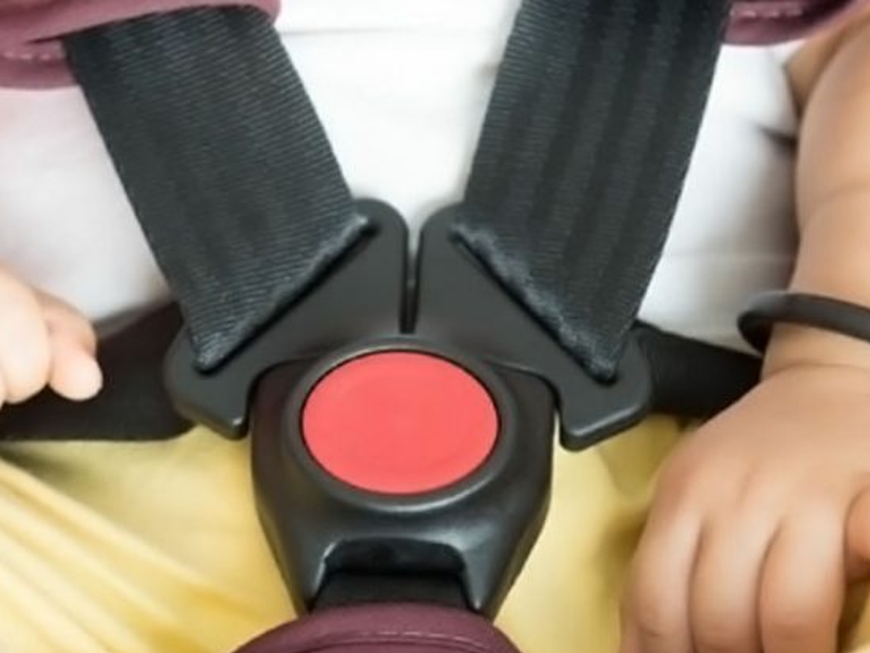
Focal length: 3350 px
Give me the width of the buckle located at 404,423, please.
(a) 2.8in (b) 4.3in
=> (a) 2.8in
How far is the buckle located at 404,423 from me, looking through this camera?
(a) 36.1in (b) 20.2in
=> (b) 20.2in
